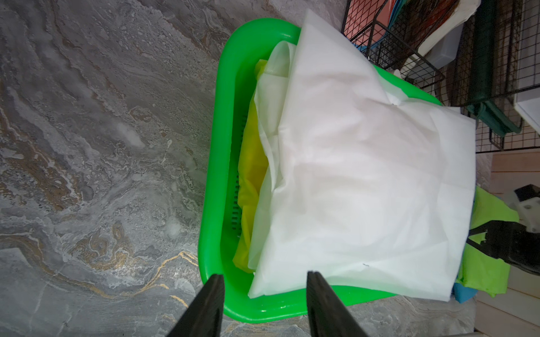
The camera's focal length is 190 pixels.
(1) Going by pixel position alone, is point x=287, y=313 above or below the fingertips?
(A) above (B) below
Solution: B
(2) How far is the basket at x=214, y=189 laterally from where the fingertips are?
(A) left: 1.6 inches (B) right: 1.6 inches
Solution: A
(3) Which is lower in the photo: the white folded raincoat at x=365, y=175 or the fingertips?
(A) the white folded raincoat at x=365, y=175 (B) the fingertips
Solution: B
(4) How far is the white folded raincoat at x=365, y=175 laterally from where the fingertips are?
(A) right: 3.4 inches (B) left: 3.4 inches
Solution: A
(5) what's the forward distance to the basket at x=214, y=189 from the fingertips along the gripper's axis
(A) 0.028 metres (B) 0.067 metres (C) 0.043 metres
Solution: B
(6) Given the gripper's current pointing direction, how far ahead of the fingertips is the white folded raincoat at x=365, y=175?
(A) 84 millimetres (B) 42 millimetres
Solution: A
